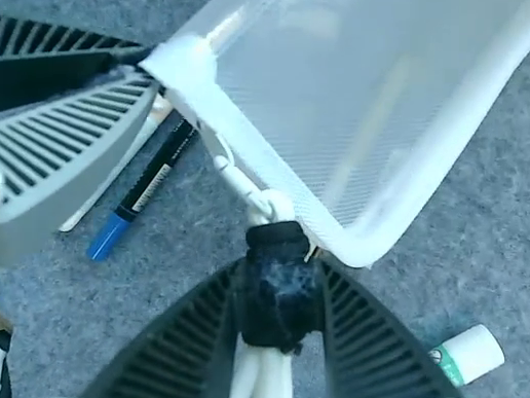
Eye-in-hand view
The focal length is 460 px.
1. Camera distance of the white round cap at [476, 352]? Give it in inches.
Approx. 8.4in.
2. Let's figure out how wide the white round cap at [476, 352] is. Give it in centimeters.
Approx. 2.2cm.
